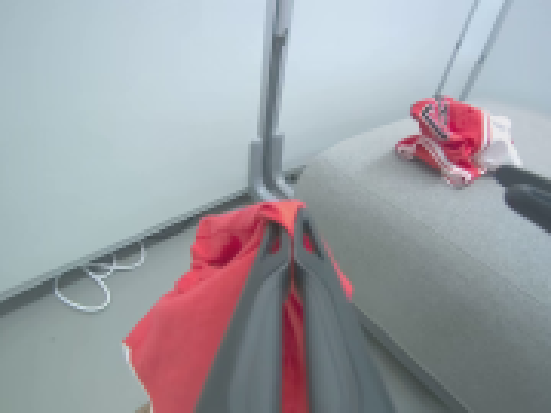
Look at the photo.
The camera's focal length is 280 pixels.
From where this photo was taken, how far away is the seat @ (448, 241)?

I'd estimate 37.5 cm.

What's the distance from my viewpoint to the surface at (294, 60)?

It's about 69.8 cm away.

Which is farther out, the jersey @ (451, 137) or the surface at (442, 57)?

Probably the surface at (442, 57).

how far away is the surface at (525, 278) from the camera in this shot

Estimated at 32.2 cm.

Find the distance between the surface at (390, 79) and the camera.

Somewhere near 103.6 cm.

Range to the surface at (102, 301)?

Somewhere near 63.7 cm.

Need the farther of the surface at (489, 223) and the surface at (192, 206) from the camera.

The surface at (192, 206) is deeper.

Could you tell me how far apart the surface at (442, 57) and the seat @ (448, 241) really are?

roughly 122.4 cm

